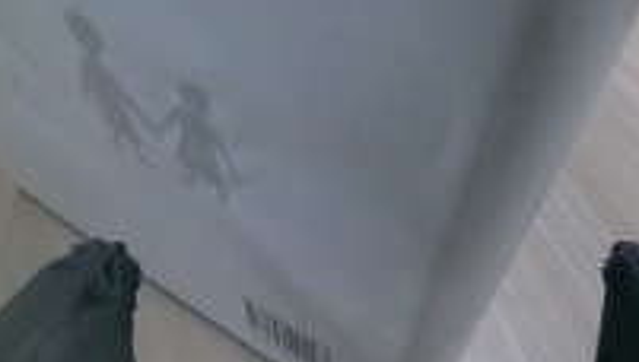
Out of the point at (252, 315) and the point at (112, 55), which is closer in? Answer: the point at (112, 55)
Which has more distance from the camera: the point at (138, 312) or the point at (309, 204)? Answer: the point at (138, 312)
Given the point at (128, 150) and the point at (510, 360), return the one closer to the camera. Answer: the point at (128, 150)
